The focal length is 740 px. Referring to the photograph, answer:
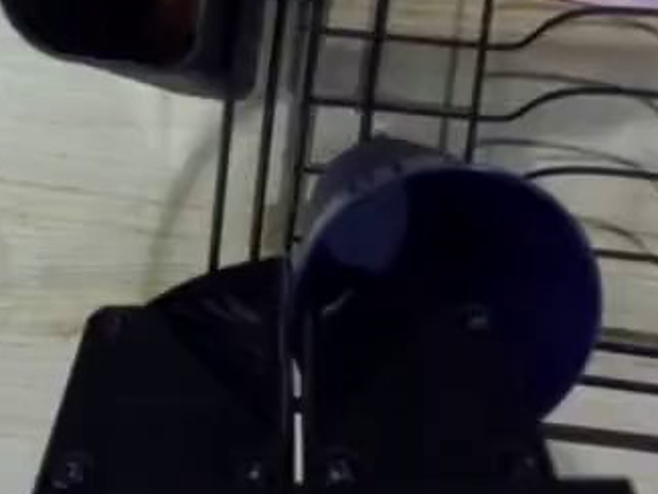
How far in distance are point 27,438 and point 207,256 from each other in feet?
0.360

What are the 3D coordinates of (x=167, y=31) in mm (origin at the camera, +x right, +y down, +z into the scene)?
(-50, -66, 222)

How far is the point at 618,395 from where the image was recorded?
0.314m

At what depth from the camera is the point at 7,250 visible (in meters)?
0.304

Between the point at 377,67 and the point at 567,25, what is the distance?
0.256 ft

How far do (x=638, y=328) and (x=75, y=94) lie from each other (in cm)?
25.0

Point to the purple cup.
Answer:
(480, 294)

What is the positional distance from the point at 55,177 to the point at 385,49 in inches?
5.76

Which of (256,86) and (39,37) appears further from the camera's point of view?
(256,86)

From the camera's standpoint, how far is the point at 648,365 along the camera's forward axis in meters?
0.313

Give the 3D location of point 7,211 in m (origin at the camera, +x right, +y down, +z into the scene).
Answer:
(-0.135, -0.015, 0.303)

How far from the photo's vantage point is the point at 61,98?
29.9 cm

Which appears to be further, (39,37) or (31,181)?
(31,181)

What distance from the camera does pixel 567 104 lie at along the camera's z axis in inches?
11.91

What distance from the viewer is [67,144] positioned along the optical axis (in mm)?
301

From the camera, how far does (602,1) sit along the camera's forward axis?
0.961ft

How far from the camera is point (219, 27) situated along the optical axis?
0.614 ft
